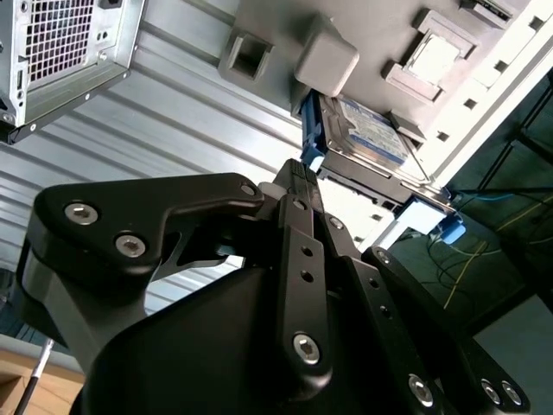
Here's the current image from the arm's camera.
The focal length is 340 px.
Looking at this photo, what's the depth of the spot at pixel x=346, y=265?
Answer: Looks like 10 cm.
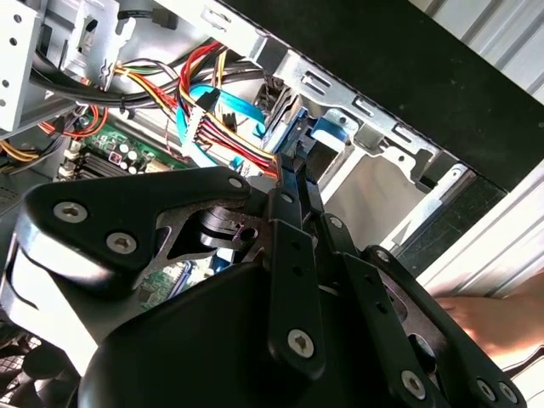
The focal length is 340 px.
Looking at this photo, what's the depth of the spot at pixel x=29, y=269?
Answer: Looks like 7 cm.
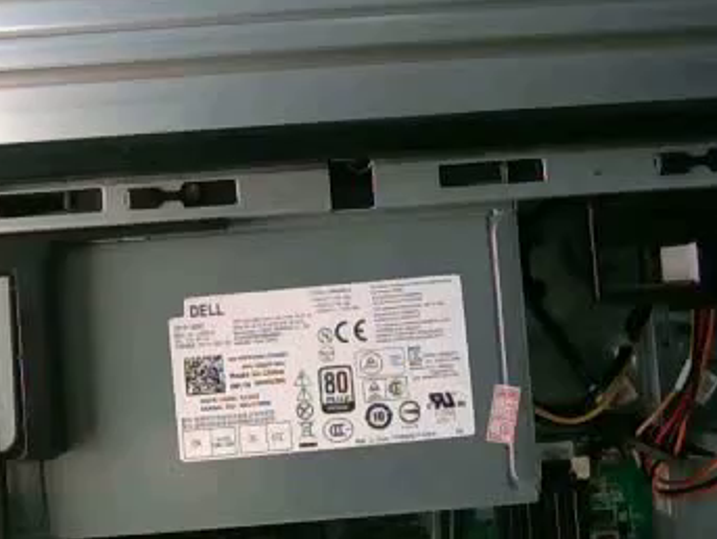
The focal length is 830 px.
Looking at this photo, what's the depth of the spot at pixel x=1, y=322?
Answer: Looks like 20 cm.
